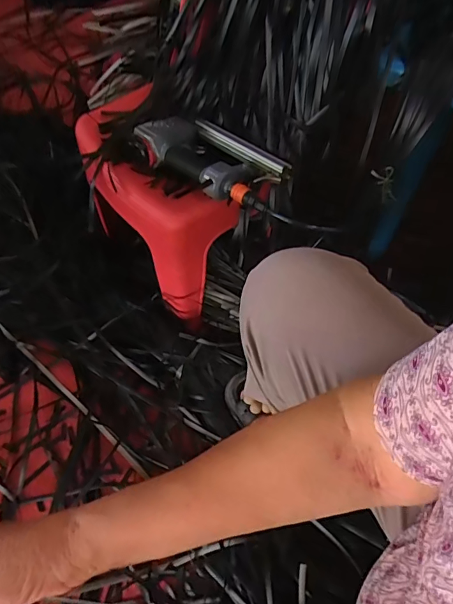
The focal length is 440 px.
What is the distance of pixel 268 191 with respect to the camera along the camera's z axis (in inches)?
29.64

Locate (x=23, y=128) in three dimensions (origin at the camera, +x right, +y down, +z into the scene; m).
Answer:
(-0.579, -0.496, 1.250)

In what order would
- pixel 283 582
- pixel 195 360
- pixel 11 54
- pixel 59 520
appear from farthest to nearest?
pixel 11 54 → pixel 195 360 → pixel 283 582 → pixel 59 520

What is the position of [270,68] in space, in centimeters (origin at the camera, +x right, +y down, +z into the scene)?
(7.0, -37.0, 69.5)

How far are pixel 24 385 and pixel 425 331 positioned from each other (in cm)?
74.0

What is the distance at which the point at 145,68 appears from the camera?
41.47 inches

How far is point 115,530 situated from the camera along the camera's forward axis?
29.4 centimetres

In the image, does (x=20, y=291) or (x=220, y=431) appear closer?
(x=220, y=431)

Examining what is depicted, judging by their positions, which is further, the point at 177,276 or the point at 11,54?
the point at 11,54

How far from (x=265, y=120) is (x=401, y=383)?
576 millimetres

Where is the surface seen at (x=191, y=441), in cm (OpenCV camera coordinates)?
(-6.3, 25.3, 79.5)

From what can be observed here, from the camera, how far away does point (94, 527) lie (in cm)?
29.5

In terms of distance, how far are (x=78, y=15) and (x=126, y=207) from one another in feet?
4.92

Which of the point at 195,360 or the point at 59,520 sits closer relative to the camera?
the point at 59,520

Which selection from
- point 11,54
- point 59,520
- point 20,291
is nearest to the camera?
point 59,520

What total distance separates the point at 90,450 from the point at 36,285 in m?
0.38

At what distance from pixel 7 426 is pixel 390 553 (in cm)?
70.7

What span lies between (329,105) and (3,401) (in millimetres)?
787

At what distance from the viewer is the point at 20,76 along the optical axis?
1443mm

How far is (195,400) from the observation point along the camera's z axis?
83.3 centimetres

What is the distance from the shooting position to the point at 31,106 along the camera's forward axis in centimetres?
140.0

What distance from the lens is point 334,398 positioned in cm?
33.0

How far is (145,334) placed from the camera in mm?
872
